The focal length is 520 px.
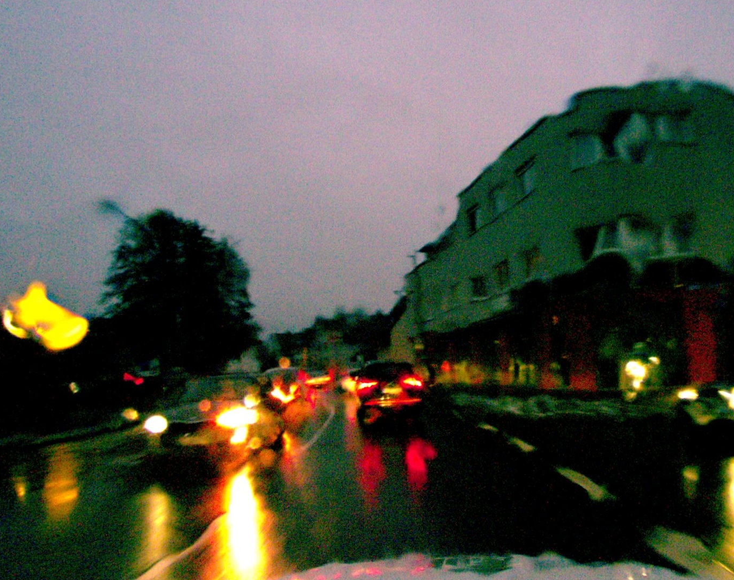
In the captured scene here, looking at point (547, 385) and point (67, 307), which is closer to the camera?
point (547, 385)

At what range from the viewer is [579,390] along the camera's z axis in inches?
689

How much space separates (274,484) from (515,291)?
16998 millimetres

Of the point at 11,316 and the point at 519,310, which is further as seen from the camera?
the point at 11,316

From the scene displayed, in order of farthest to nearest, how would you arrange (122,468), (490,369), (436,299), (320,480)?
(436,299)
(490,369)
(122,468)
(320,480)

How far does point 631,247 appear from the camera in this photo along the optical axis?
16.8 m

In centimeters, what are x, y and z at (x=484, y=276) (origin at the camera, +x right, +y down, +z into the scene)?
(591, -67, 2561)

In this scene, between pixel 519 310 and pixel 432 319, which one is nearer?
pixel 519 310

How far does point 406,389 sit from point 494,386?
43.5 feet

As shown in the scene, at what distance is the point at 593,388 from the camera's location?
17118mm

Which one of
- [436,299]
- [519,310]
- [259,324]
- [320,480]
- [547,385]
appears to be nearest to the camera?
[320,480]

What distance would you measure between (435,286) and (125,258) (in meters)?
28.3

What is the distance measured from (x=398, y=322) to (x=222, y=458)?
4215 centimetres

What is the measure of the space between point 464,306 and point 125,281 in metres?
31.8

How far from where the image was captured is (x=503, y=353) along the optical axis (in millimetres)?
23470

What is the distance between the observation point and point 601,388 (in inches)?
667

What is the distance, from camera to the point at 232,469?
8.41 metres

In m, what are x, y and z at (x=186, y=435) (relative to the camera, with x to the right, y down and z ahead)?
(-2.86, 2.38, 8.97)

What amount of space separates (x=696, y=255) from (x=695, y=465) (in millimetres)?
10327

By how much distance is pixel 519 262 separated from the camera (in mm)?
21743

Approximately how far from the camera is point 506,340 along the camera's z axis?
23.2 meters

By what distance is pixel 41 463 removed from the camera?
18.3 m

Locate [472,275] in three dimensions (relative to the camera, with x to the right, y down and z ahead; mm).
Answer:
(5768, -772, 27614)
